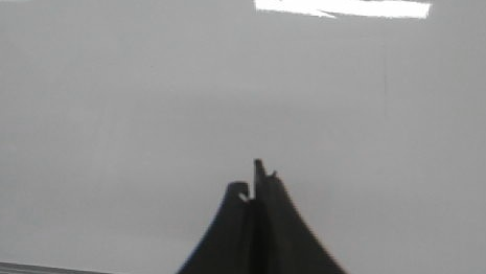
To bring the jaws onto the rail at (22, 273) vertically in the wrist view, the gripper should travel 19.4 cm down.
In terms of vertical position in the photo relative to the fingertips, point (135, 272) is further down.
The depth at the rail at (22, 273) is 37.8 cm.
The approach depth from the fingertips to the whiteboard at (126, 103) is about 23.2 cm.
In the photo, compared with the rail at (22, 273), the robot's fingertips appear higher.
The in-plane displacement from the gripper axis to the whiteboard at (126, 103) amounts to 8.9 cm to the left and 7.1 cm down.
